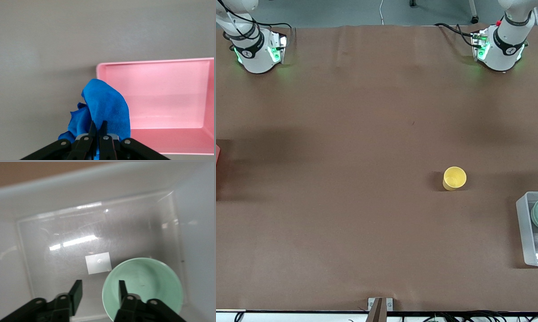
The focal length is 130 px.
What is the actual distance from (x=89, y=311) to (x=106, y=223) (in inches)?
6.77

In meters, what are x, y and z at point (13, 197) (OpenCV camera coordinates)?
(-0.116, -0.057, 0.159)

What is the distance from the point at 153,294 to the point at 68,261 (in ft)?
0.566

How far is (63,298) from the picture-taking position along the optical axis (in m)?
0.115

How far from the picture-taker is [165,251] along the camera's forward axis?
0.770 feet

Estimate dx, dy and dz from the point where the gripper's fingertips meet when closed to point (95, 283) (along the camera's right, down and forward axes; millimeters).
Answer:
(-14, 13, 81)

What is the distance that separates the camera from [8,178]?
0.781 feet

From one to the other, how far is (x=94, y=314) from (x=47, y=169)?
28.6 centimetres

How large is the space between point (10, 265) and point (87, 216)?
159 millimetres

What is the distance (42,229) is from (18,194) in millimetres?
96

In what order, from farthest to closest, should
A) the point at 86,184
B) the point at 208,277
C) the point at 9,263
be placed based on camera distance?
the point at 9,263
the point at 208,277
the point at 86,184

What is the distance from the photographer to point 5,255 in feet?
0.709

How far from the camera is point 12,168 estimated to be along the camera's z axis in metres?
0.237

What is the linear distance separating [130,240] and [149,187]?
0.309ft

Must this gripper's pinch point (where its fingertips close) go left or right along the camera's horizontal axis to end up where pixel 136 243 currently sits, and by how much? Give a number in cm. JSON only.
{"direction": "right", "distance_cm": 6.2}

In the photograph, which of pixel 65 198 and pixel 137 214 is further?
pixel 137 214

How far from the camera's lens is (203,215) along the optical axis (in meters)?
0.169

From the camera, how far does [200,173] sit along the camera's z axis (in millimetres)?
159

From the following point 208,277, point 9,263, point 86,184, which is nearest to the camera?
point 86,184

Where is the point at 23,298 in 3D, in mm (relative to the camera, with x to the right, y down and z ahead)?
(-157, 102, 238)

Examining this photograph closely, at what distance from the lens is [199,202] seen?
172 mm

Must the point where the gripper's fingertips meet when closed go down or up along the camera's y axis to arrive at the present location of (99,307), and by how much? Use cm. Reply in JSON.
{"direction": "down", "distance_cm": 6.1}

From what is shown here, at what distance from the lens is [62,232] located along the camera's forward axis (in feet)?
0.788

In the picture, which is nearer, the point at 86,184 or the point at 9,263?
the point at 86,184

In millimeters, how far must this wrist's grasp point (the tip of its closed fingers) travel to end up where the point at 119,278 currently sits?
84

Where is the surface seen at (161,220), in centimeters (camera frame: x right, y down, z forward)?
(9.6, -4.1, 23.1)
